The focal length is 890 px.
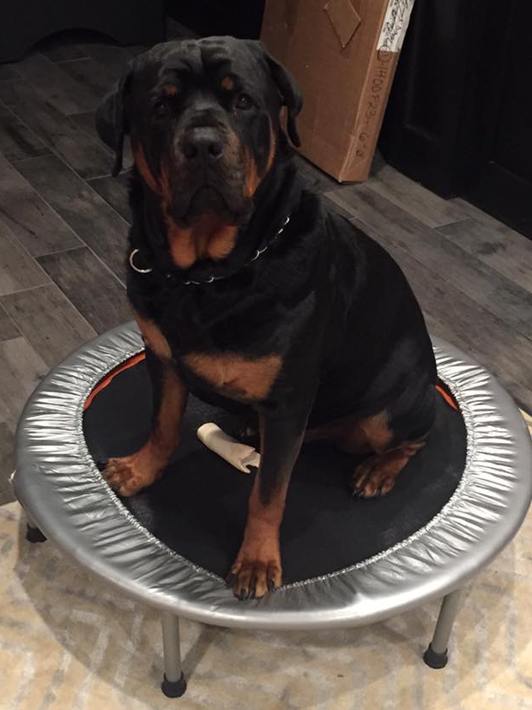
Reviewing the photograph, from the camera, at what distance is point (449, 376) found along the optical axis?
6.53 feet

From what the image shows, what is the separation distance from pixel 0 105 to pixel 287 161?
2655mm

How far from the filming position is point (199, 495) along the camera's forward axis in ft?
5.49

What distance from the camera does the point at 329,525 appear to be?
1.62 metres

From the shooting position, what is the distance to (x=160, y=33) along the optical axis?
426 centimetres

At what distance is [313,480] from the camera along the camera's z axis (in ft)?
5.65

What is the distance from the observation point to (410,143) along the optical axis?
127 inches

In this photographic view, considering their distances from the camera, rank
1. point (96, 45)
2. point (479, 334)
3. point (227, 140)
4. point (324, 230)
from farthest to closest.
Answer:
point (96, 45)
point (479, 334)
point (324, 230)
point (227, 140)

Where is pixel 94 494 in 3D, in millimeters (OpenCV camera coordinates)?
(-313, 254, 1627)

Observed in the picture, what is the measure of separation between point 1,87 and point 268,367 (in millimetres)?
2965

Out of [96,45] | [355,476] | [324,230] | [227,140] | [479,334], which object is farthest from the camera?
[96,45]

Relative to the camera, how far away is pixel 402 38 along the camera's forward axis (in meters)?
2.93

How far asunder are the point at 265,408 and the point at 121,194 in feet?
6.24

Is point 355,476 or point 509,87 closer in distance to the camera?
point 355,476

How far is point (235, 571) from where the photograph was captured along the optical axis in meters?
1.47

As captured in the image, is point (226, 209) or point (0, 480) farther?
point (0, 480)

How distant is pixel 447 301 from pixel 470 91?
0.79 m

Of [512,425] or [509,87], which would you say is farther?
[509,87]

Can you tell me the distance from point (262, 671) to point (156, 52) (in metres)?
1.05

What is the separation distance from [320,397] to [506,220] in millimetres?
1697

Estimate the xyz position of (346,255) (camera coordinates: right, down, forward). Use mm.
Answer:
(136, -169, 1514)

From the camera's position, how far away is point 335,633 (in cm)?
165

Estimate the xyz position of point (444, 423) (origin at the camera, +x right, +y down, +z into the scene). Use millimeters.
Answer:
(374, 143, 1860)
